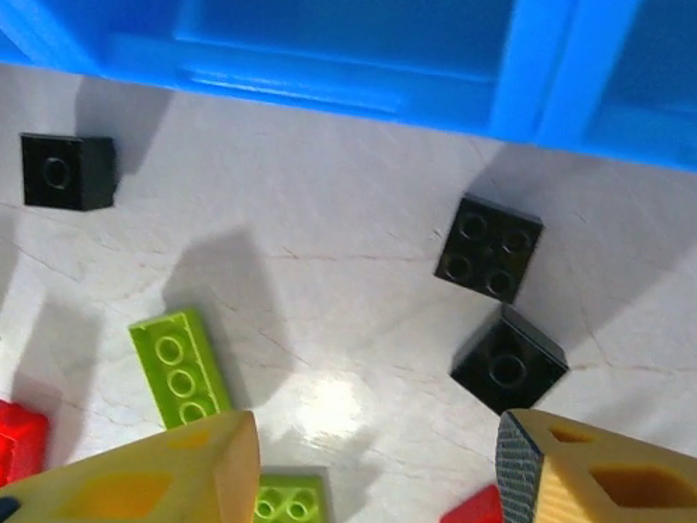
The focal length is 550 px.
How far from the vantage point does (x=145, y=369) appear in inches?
10.08

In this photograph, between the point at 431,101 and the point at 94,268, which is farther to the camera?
the point at 94,268

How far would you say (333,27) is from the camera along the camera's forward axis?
21.0 cm

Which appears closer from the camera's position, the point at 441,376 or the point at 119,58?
the point at 119,58

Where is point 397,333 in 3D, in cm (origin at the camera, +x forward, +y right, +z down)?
(23.6, 2.1, 3.0)

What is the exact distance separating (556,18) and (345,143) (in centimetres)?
12.3

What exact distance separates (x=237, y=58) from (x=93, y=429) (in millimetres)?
215

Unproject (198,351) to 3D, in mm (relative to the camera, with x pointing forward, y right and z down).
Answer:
(247, -66, 39)

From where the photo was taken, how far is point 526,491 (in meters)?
0.08

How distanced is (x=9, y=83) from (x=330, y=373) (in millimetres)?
202

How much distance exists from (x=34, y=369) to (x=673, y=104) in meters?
0.32

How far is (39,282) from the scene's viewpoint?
28.0 cm

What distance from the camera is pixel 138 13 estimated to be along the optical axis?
0.20 m

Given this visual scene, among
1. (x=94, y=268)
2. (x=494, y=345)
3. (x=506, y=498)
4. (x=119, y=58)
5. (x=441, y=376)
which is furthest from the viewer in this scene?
(x=94, y=268)

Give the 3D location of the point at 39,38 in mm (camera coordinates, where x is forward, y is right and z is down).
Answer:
(168, -95, -68)

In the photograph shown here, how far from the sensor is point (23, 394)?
29.8 cm

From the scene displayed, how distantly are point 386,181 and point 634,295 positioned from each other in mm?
106

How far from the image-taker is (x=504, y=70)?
12.7 centimetres

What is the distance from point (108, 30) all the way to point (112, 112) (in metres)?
0.07

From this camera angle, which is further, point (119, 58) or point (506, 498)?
point (119, 58)

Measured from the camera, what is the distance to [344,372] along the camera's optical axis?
247mm

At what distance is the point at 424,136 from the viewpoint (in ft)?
0.71

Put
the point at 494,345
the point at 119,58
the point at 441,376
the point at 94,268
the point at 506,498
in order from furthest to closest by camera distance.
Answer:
1. the point at 94,268
2. the point at 441,376
3. the point at 494,345
4. the point at 119,58
5. the point at 506,498
